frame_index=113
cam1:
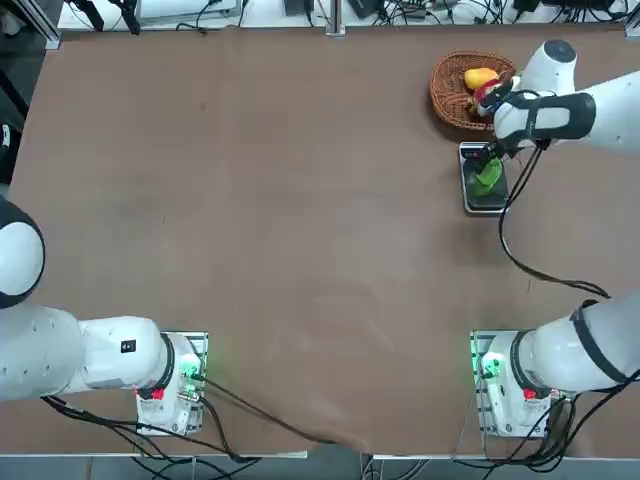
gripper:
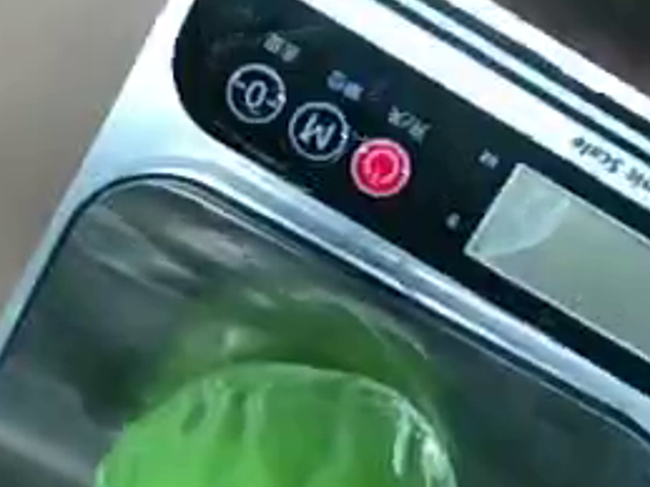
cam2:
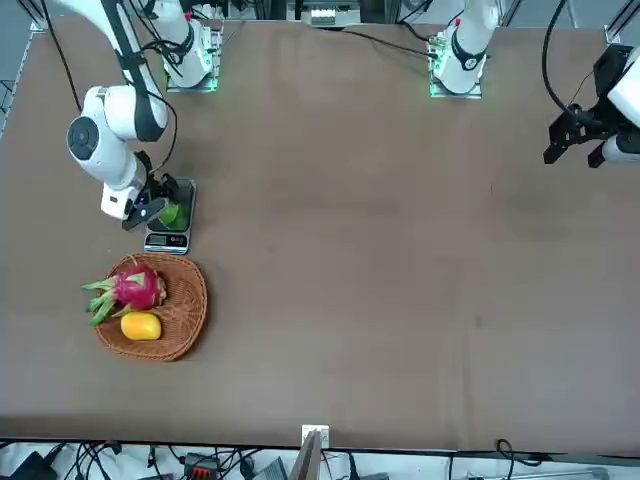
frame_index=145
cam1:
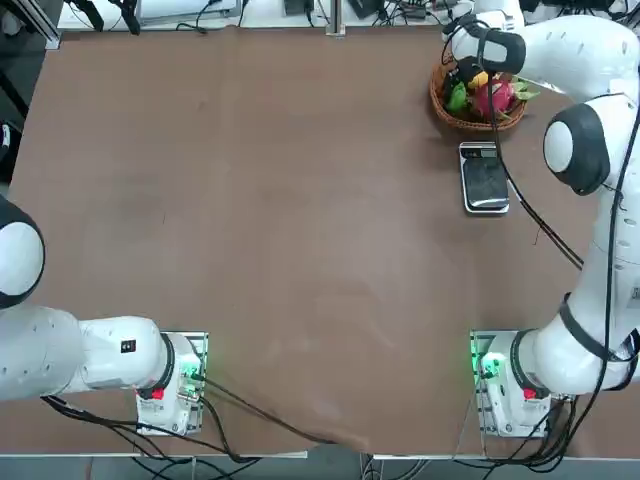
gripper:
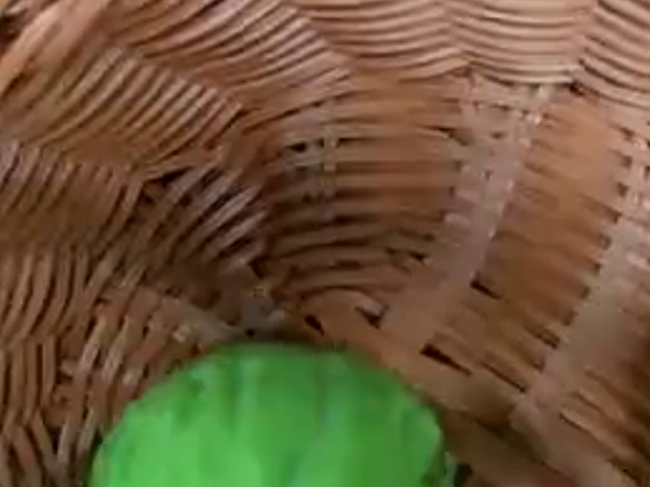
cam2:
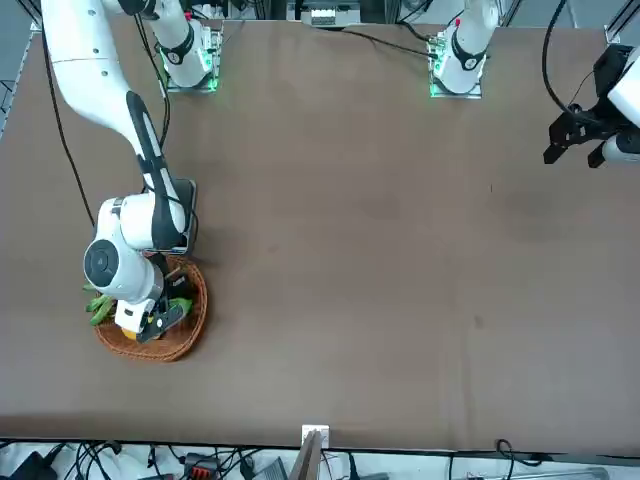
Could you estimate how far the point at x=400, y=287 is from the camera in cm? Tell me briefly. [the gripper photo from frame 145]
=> The scene depth at the point at x=400, y=287 is 19.7 cm.
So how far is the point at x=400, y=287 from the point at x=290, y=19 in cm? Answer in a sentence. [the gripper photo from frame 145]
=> The segment joining the point at x=400, y=287 and the point at x=290, y=19 has a length of 6.4 cm.
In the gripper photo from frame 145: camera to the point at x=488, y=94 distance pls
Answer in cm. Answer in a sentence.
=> The camera sees the point at x=488, y=94 at a depth of 18.6 cm.
